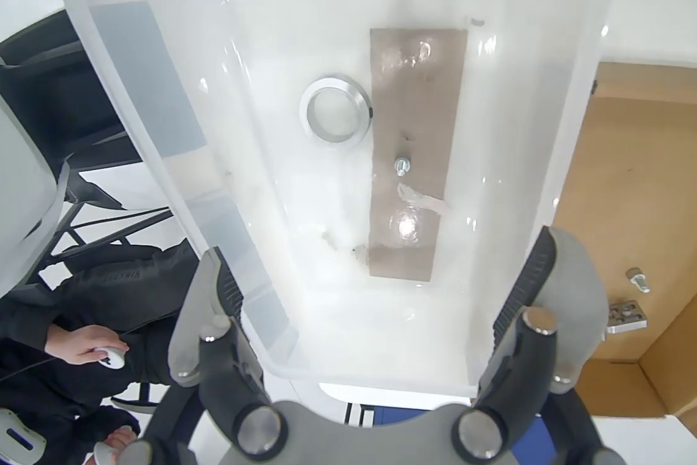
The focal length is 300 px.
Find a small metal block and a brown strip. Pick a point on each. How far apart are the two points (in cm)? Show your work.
Small metal block: pixel (625, 313), depth ≈ 27.8 cm
Brown strip: pixel (417, 102), depth ≈ 20.7 cm
Offset across the image ≈ 27.1 cm
Depth offset = 27.8 - 20.7 = 7.1 cm
Distance = √(offset across the image² + depth offset²) = √(27.1² + 7.1²) = 28.0 cm
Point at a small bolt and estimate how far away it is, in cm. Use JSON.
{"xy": [402, 165], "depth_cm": 23.1}
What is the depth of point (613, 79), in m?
0.130
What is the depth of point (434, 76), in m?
0.196
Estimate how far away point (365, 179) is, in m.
0.247
